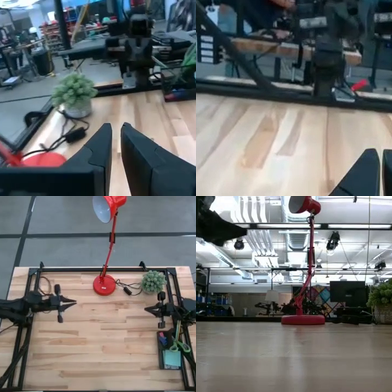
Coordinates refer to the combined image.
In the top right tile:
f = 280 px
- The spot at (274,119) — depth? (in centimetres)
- 65.3 centimetres
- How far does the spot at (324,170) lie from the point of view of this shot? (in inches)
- 18.1 inches
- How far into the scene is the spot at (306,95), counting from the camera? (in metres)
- 0.787 metres
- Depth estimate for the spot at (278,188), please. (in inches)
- 16.0 inches
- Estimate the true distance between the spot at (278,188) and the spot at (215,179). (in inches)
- 3.5 inches
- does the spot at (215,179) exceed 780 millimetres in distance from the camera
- No
